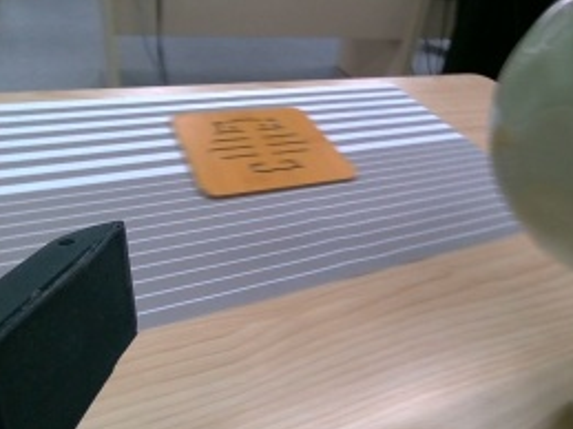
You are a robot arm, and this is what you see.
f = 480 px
estimated depth of the spot at (228, 284) ... 31.2 cm
estimated depth of the spot at (175, 407) ... 24.3 cm
estimated depth of the spot at (182, 65) ... 221.9 cm
estimated depth of the spot at (118, 308) ... 8.2 cm
estimated depth of the spot at (127, 301) ... 8.5 cm
estimated depth of the spot at (425, 195) ... 41.7 cm
estimated 3D distance, the spot at (175, 407) to the spot at (228, 284) ... 8.8 cm
